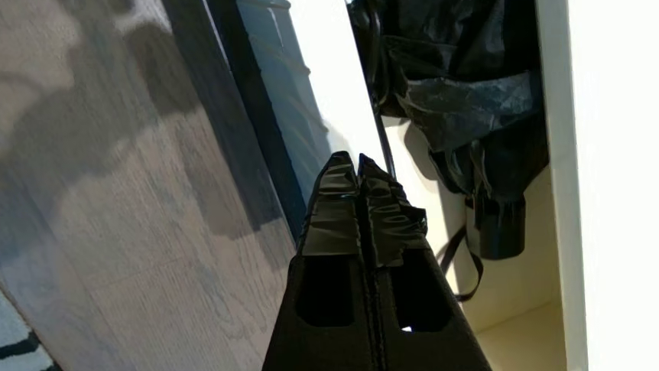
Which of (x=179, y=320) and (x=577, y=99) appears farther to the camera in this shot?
(x=179, y=320)

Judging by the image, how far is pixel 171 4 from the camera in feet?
1.714

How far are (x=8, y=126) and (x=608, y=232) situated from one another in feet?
1.835

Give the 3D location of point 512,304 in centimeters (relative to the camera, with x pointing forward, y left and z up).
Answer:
(40.7, -14.9, -9.8)

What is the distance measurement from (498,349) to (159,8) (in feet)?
1.526

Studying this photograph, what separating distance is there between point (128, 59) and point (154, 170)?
5.05 inches

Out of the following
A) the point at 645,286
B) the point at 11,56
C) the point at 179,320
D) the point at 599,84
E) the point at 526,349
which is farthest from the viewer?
the point at 179,320

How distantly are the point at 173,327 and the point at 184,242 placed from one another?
128 mm

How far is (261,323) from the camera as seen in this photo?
2.253 feet

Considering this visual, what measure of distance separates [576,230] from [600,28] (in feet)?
0.293

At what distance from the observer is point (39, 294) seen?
58.2 cm

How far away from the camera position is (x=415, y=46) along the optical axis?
0.791 feet

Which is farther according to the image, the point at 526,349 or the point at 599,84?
the point at 526,349

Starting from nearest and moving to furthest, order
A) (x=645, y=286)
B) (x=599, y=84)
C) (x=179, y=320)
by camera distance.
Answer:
(x=599, y=84)
(x=645, y=286)
(x=179, y=320)

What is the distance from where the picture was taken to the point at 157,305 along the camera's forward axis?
632 mm

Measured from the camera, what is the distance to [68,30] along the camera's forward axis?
502 millimetres

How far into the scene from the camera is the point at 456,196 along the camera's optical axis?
34.2cm

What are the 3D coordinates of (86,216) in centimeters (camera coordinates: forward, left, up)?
(57.0, 28.9, -3.7)

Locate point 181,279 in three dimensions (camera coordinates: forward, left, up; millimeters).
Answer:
(630, 194, -123)

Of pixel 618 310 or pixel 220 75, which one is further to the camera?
pixel 220 75

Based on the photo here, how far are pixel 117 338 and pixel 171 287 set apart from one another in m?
0.102

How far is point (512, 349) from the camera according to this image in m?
0.385

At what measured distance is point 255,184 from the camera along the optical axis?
0.617 m
